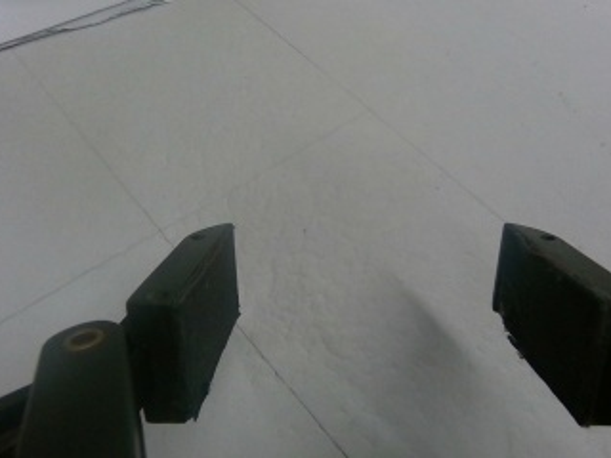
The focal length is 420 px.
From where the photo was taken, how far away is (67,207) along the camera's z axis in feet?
0.416

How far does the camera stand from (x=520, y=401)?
112 mm

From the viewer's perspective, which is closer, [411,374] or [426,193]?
[411,374]

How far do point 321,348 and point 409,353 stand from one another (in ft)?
0.082

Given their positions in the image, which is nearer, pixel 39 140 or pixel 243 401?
pixel 243 401

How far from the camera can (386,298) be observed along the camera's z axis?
12.3 centimetres

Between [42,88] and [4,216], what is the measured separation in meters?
0.053

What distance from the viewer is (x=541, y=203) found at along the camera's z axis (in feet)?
0.495

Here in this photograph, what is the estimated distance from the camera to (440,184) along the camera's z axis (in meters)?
0.149

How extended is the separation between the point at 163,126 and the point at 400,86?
0.097 metres

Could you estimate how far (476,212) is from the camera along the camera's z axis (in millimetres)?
144

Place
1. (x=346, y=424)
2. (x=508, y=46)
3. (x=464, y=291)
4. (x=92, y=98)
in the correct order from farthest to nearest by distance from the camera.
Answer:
(x=508, y=46), (x=92, y=98), (x=464, y=291), (x=346, y=424)

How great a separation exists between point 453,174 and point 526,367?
71mm

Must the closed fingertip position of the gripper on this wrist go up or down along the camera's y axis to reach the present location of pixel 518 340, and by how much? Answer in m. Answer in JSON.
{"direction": "down", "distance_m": 0.018}

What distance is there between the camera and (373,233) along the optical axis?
135 millimetres

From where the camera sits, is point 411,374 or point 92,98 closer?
point 411,374

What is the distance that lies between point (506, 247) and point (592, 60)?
0.595 ft

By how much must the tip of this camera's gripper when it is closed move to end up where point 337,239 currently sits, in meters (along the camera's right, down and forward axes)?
(-0.005, -0.003, 0.021)

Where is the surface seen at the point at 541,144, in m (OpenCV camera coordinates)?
(0.099, -0.036, 0.168)

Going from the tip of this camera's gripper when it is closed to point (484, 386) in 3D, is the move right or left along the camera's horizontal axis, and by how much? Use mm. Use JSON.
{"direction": "right", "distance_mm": 34}

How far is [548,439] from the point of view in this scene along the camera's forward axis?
0.107 metres

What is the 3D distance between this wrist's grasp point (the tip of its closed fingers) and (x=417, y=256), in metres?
0.029

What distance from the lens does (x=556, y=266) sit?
0.074 m

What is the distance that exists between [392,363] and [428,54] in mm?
146

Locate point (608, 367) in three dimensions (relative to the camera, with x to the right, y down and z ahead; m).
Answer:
(0.049, 0.023, 0.064)

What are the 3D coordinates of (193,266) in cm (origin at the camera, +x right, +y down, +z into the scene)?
(-2.0, 0.7, 7.5)

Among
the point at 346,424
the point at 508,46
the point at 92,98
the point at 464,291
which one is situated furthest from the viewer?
the point at 508,46
